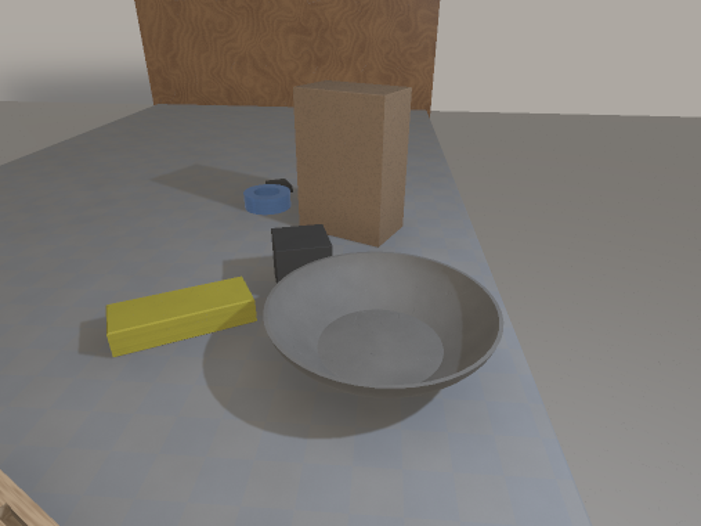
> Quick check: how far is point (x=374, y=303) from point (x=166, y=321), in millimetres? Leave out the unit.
152
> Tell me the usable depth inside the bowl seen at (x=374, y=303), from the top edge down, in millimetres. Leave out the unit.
34
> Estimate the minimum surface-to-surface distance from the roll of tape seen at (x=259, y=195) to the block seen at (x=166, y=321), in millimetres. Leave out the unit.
179
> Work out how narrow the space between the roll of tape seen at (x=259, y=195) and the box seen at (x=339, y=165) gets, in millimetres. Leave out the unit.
43
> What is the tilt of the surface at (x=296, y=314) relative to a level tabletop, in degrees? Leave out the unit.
42
